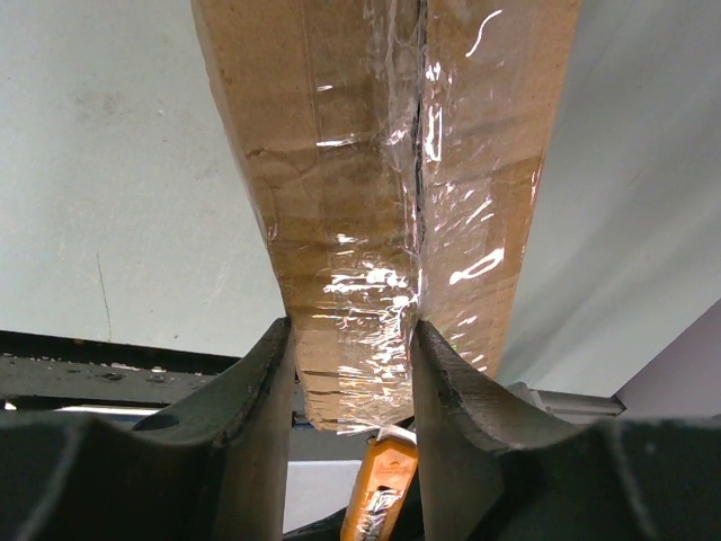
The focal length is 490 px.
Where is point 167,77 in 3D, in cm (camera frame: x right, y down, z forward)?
(-9.6, -9.7, 24.2)

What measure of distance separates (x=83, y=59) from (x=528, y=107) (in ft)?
0.694

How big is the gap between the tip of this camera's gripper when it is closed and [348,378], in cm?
2.1

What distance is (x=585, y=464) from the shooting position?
39mm

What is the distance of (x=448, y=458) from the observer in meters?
0.079

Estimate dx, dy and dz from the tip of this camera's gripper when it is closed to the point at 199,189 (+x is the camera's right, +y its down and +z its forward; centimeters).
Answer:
(-9.3, -6.6, 13.7)

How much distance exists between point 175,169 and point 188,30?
0.075m

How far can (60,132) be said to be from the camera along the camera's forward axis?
0.242 metres

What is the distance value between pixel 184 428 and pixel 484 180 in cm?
8.9

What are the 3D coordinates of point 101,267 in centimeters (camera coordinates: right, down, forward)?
(-15.9, -0.2, 29.8)

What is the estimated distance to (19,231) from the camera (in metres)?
0.268

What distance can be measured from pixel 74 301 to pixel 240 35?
27.6 centimetres

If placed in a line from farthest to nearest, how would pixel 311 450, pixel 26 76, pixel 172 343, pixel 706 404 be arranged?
pixel 706 404 > pixel 311 450 > pixel 172 343 > pixel 26 76

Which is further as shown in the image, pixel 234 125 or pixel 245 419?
pixel 234 125

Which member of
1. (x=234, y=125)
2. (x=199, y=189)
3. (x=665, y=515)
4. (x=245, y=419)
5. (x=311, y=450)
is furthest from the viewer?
(x=311, y=450)

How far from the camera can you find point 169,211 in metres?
0.288

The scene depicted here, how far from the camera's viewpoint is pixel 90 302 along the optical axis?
1.021 feet

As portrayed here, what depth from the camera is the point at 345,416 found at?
0.178 m

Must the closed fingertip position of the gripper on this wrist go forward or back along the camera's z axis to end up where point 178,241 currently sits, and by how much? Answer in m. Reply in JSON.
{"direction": "forward", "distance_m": 0.155}

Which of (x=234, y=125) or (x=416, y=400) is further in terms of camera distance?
(x=416, y=400)

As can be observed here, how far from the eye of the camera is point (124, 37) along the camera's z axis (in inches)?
8.86

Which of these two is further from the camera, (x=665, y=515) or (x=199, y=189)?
(x=199, y=189)

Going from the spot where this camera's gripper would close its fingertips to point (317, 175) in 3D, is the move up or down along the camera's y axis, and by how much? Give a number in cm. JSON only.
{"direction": "up", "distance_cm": 4.0}

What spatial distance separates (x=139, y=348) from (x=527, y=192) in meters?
0.314

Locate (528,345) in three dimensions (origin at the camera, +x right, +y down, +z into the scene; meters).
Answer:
(0.185, 0.082, 0.529)

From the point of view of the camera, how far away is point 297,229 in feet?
0.392

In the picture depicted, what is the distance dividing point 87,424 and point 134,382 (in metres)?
0.368
